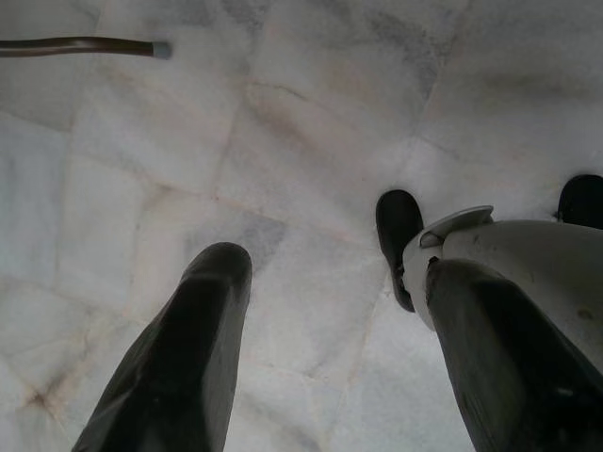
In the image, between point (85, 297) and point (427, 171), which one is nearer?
point (427, 171)

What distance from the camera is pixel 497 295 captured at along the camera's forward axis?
76mm

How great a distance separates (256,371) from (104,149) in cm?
47.6

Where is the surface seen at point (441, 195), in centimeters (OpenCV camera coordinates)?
(21.4, -4.7, 60.7)

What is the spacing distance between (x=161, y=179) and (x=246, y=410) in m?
0.438

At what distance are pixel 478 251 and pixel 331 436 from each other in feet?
1.901

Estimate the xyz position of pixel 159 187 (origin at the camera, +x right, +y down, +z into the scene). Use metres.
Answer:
(-0.254, -0.064, 0.667)

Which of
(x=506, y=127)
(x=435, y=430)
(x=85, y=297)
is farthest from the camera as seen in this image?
(x=85, y=297)

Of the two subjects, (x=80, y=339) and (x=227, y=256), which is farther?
(x=80, y=339)

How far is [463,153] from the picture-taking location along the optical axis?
0.595 m

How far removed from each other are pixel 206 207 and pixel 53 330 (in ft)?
1.301

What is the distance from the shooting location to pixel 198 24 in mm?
624

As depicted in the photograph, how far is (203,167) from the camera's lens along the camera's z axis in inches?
25.67

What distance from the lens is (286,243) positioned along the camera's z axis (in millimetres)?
647

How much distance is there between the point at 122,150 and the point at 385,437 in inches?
26.73

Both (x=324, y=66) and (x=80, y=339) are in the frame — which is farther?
(x=80, y=339)

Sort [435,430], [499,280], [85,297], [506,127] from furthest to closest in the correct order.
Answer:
1. [85,297]
2. [435,430]
3. [506,127]
4. [499,280]

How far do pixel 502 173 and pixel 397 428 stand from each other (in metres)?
0.461

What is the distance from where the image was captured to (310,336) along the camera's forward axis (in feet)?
2.163

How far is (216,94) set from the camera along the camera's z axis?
0.635 metres

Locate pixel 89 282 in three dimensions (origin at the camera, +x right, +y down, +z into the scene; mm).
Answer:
(-401, 106, 706)

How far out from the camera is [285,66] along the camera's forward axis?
0.615 m

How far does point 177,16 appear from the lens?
2.055 feet
